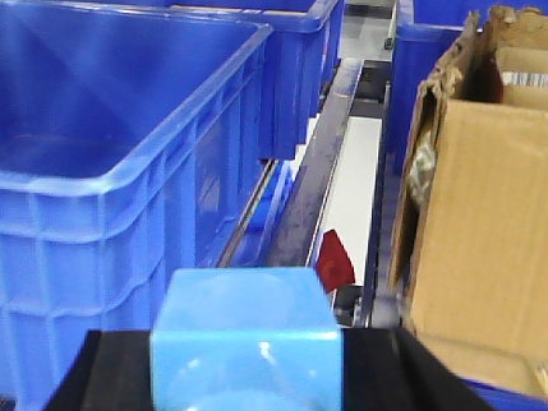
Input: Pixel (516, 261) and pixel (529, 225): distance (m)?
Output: 0.025 m or so.
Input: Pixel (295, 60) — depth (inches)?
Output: About 26.9 in.
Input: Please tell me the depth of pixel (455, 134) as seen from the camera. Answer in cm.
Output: Looks like 35.5 cm.
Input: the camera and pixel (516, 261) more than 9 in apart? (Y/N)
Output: Y
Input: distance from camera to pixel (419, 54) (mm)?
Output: 670 mm or so.
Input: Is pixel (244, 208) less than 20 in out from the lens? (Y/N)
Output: N
